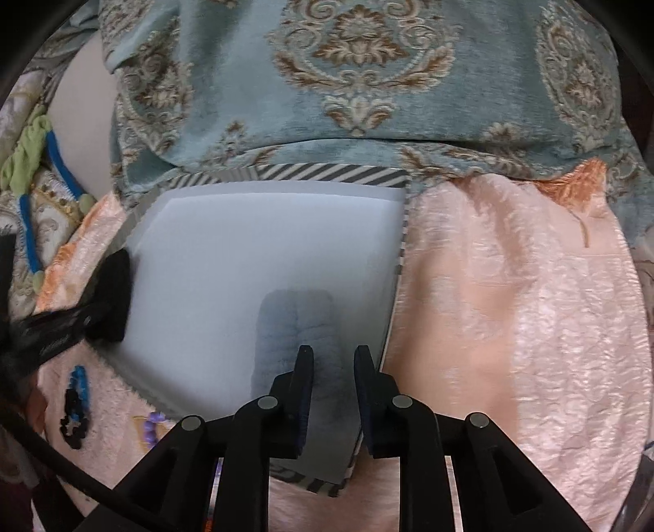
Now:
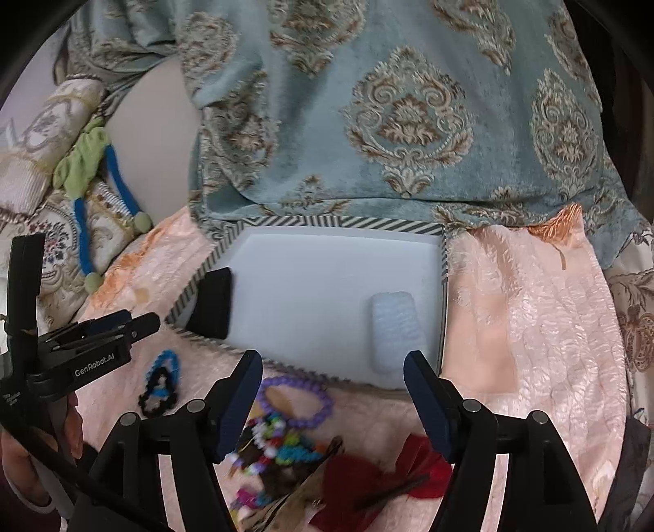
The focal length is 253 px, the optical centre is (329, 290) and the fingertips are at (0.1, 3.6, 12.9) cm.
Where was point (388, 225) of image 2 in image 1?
[324, 173]
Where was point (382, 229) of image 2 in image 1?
[316, 179]
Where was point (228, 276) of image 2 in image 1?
[126, 260]
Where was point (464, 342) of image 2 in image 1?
[439, 376]
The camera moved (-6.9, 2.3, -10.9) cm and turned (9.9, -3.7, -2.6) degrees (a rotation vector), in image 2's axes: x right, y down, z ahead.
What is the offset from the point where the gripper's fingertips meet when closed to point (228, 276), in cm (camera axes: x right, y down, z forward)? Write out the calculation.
Same point in image 1: (126, 260)
Lens distortion: too large to triangulate
Depth: about 33.1 cm
Right of the camera: about -14.0 cm
Down from the camera: about -1.9 cm
Offset = (right, down, depth) - fingertips = (-14.0, -1.9, 33.1) - (0.1, 3.6, 12.9) = (-14.1, -5.5, 20.2) cm
Is that point where the fingertips would close? no
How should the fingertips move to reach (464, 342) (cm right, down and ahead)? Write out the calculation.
Same point in image 1: (439, 376)
Lens distortion: large, but it has little effect on this depth
With the camera's turn undone = (439, 376) rotated by (-9.9, 3.7, 2.6) degrees = (464, 438)
Shift in y = 438 - 342 = 96 px
Pixels from centre = 438 - 290 = 148 px
Depth = (focal length * move down - pixels from centre * move ahead) / shift = (253 * 2.3 - 148 * (-10.9)) / 96 = (581.9 - (-1613.2)) / 96 = 2195.1 / 96 = 22.9 cm
Right of the camera: about 13.8 cm
Down from the camera: about 5.3 cm
Offset = (right, down, depth) - fingertips = (13.8, 5.3, 22.9) - (0.1, 3.6, 12.9) = (13.7, 1.7, 10.0) cm
Is that point where the fingertips would close? no
